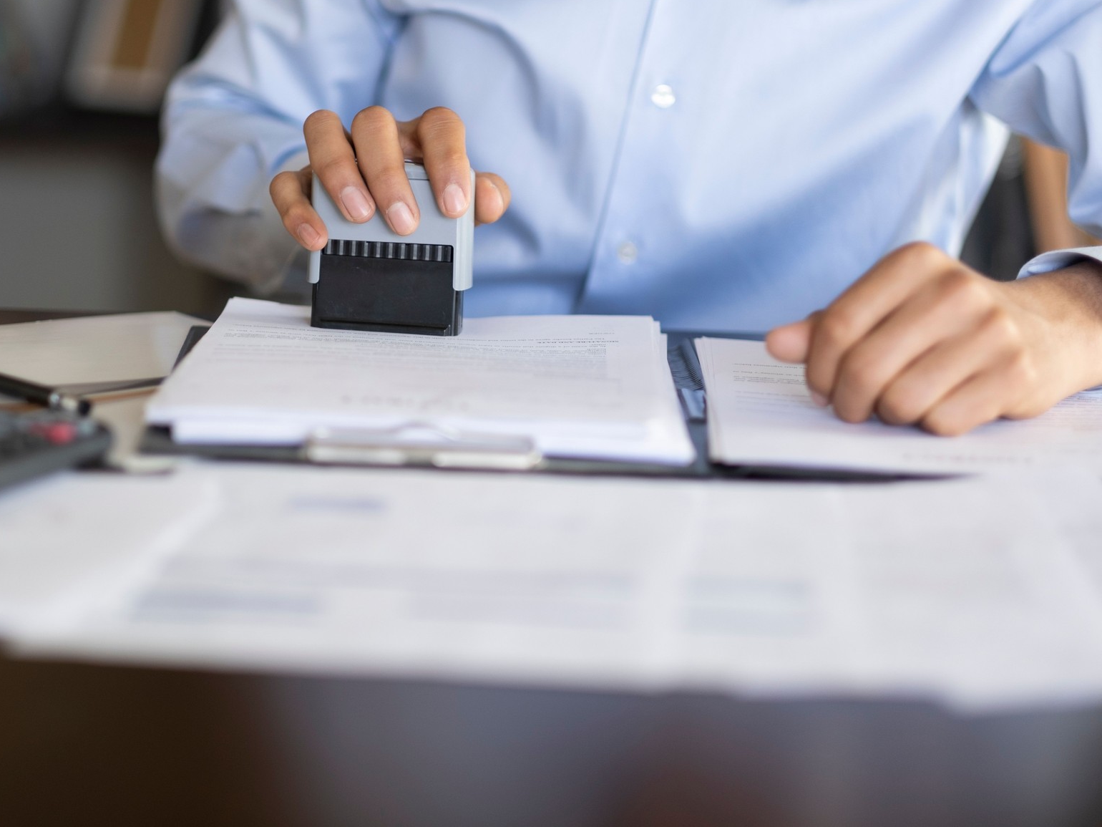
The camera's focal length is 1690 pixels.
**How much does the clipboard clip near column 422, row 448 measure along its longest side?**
About 104 mm

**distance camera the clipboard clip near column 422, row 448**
About 731 mm

